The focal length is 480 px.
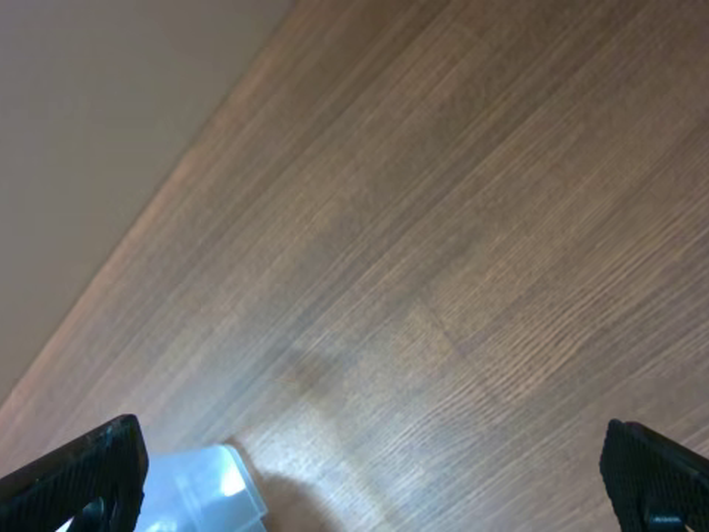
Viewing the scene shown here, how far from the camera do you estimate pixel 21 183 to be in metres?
0.44

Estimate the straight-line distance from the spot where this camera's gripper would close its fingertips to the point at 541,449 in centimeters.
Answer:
25.2

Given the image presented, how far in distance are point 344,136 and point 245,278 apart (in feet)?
0.51

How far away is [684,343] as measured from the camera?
27.1cm

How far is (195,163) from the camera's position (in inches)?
19.41

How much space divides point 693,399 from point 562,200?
0.14 m

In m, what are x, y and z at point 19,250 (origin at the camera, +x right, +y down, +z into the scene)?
(-0.323, -0.015, 0.483)

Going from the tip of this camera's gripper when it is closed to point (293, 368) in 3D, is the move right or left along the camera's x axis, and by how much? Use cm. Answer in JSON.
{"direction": "left", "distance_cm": 5.6}

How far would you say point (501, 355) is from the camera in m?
0.32

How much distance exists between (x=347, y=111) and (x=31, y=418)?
0.50m

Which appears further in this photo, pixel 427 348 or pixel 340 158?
pixel 340 158

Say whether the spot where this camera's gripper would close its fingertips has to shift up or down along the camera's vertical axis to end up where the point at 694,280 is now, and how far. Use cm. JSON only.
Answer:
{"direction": "up", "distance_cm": 2.6}

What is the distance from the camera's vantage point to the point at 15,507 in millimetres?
64

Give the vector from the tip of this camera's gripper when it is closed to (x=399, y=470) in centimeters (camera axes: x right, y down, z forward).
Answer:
(2.7, 11.5, 25.3)

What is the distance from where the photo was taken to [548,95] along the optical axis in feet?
1.08

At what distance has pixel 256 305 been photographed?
1.418 feet

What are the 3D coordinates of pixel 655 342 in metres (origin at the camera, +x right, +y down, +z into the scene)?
(0.183, 0.046, 0.278)

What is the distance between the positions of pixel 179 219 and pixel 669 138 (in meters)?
0.43

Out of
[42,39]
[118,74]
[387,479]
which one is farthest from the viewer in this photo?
[118,74]

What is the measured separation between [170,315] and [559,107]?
39.3 cm

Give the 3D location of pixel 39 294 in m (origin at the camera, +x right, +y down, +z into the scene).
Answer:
(-0.334, 0.031, 0.529)

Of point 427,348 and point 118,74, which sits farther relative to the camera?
point 118,74

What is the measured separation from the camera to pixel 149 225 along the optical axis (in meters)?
0.52

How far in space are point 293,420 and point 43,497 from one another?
34.2 cm

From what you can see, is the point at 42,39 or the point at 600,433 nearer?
the point at 600,433

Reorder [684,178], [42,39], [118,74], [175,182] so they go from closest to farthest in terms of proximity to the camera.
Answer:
[684,178]
[42,39]
[118,74]
[175,182]

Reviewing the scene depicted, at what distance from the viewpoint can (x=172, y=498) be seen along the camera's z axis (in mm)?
439
